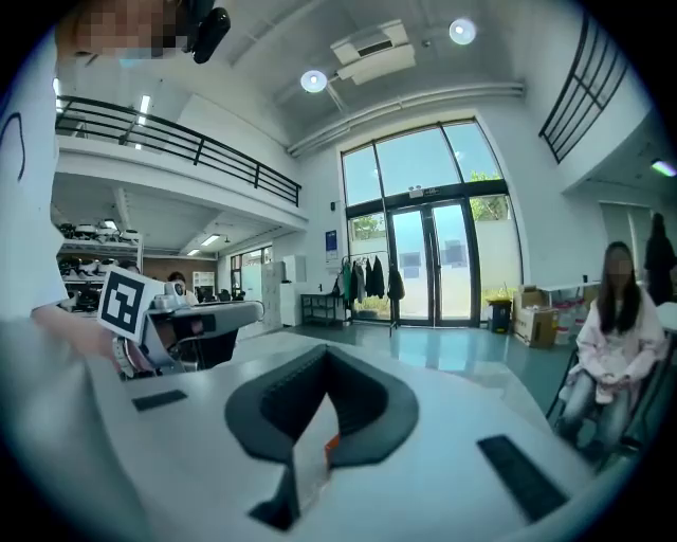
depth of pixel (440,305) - 2.62 meters
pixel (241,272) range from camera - 5.57 meters
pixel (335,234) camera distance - 3.45 meters
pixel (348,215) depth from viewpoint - 3.55 meters
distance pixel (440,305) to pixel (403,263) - 1.08 meters
